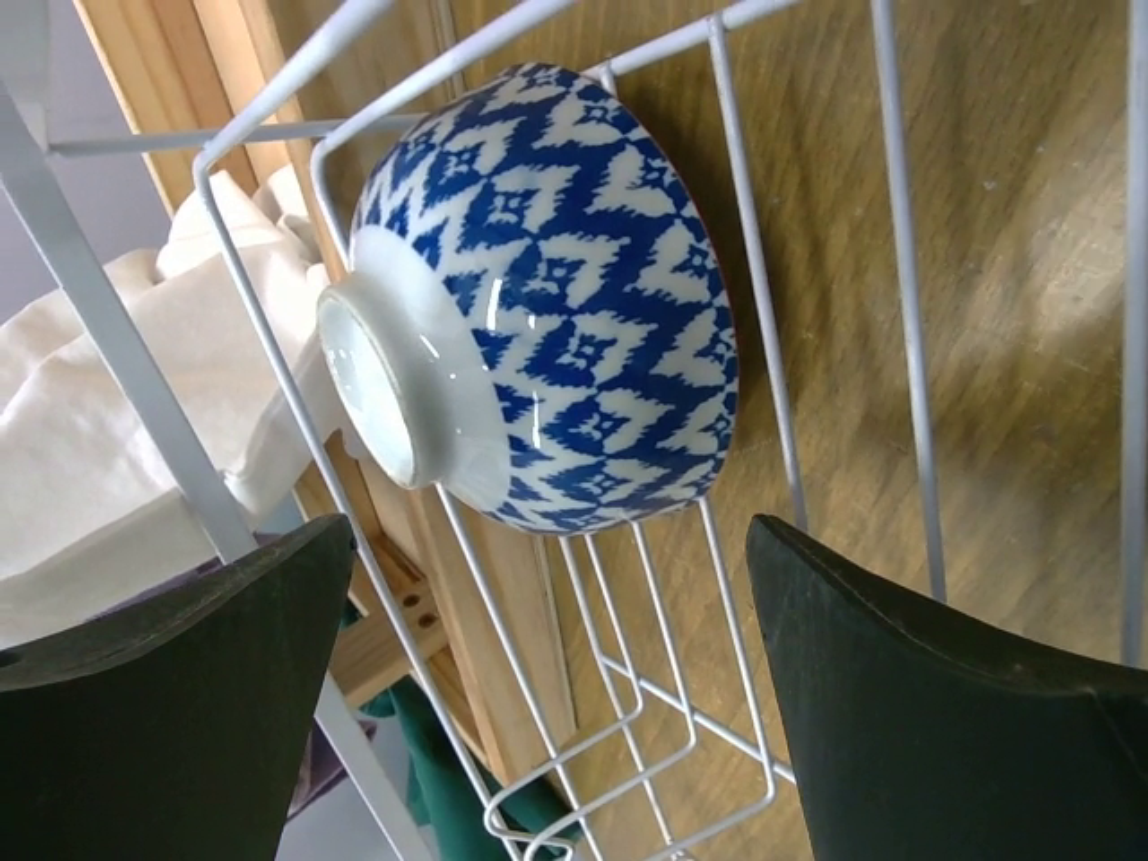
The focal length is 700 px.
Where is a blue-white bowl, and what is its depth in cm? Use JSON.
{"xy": [528, 327], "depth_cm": 13.0}
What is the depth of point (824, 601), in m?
0.103
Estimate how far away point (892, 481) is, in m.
0.154
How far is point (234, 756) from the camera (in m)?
0.098
